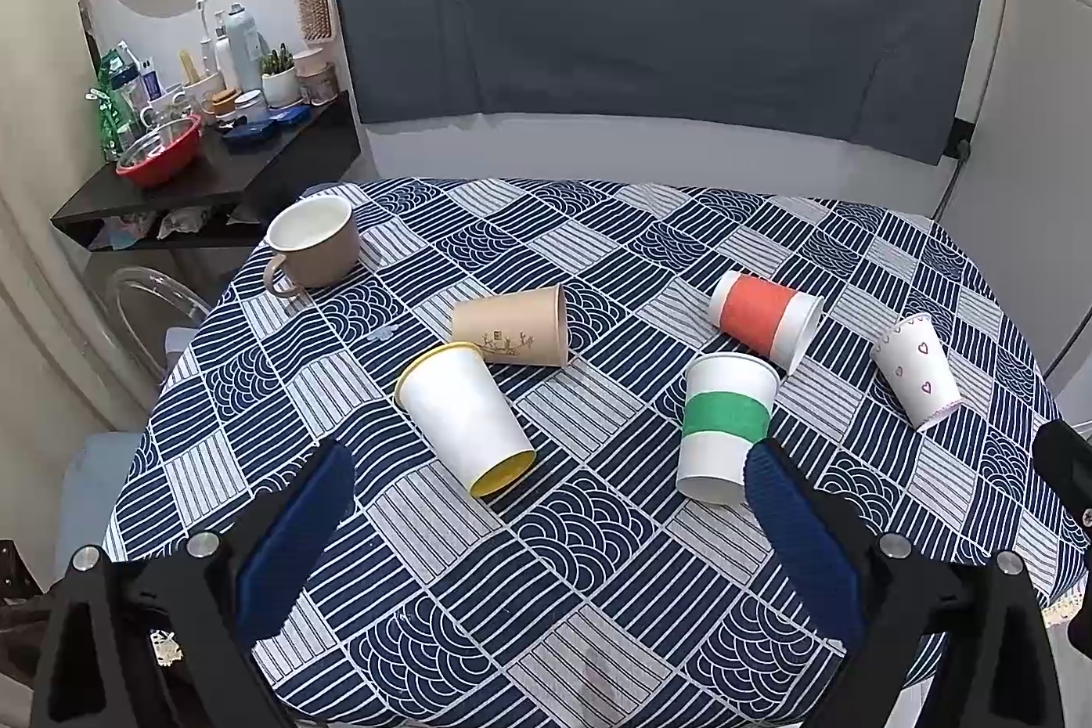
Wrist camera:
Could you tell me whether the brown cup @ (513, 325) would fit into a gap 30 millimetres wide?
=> Nope.
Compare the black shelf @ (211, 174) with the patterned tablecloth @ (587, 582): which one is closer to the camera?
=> The patterned tablecloth.
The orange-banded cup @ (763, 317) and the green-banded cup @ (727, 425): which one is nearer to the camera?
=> The green-banded cup.
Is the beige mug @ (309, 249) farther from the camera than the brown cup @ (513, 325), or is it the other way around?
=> The beige mug.
